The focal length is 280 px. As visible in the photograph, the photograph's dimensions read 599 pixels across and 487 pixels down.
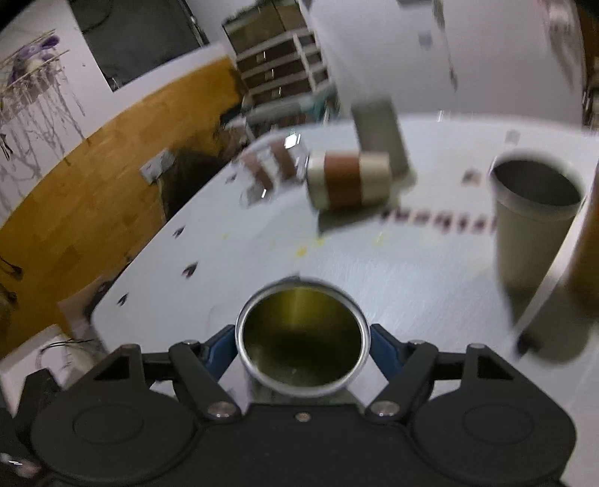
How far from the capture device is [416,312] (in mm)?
237

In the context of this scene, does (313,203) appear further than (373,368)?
Yes

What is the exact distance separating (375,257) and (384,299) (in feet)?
0.19

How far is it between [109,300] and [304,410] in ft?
1.90

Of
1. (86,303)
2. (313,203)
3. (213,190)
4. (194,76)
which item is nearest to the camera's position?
(313,203)

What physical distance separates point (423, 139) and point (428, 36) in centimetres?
75.5

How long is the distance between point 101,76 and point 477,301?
1416mm

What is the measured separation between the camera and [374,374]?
0.21m

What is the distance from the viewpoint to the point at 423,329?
0.732ft

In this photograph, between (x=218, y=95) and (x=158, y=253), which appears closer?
(x=158, y=253)

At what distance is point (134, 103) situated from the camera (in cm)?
90.8

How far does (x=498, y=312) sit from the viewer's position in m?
0.20

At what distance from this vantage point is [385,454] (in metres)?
0.04

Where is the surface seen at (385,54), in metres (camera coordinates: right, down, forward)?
(0.333, -0.856, 0.895)

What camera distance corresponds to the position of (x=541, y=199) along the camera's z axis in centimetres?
16.4

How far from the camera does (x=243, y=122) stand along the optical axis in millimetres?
1170

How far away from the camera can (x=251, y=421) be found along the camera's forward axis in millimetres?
53

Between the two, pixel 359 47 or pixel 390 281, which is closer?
pixel 390 281

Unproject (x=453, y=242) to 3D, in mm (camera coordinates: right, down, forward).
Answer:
(160, -19, 272)

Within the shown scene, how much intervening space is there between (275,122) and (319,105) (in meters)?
0.21

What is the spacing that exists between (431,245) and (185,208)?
0.55 m

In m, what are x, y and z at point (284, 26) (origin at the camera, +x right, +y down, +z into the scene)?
(-0.084, -0.926, 0.817)

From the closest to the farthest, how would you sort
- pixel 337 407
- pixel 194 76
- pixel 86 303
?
pixel 337 407, pixel 86 303, pixel 194 76
